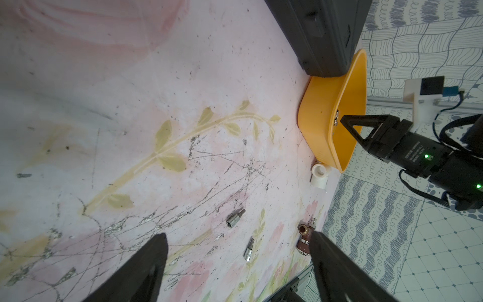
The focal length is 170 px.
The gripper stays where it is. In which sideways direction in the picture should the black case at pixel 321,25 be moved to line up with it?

left

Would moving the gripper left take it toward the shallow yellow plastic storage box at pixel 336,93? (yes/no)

no

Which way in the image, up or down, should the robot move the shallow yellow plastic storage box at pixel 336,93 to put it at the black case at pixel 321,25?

up

